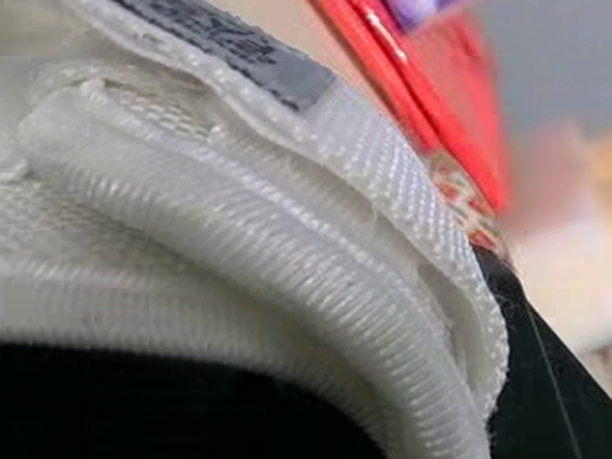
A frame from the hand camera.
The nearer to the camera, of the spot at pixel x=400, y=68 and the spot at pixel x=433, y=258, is the spot at pixel x=433, y=258.
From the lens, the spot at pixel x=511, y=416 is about 6.3 centimetres away.
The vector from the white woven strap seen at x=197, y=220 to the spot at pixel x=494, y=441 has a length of 3.1 centimetres.
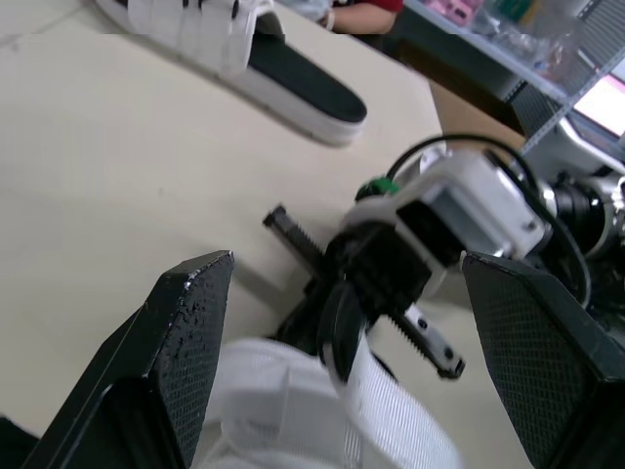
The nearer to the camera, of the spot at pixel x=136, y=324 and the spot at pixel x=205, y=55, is the spot at pixel x=136, y=324.
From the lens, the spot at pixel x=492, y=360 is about 8.7 centimetres away.
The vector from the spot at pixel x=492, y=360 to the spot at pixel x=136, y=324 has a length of 7.6 centimetres.
